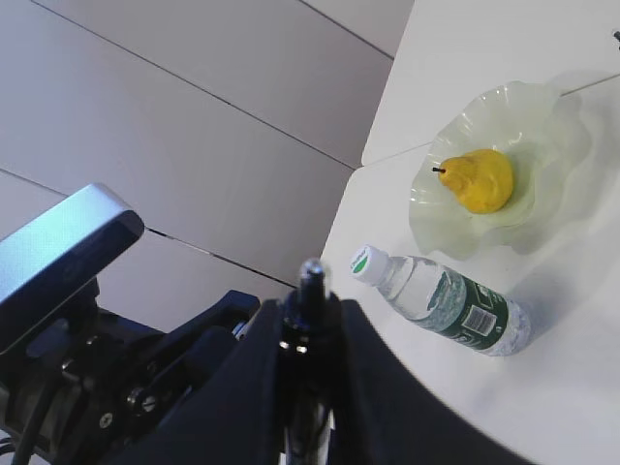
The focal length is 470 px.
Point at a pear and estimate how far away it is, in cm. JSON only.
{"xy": [476, 179], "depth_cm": 51.9}
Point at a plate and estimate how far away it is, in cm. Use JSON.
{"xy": [542, 116], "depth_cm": 51.5}
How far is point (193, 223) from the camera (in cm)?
129.2
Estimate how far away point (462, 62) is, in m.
0.772
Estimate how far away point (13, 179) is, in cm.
113.1
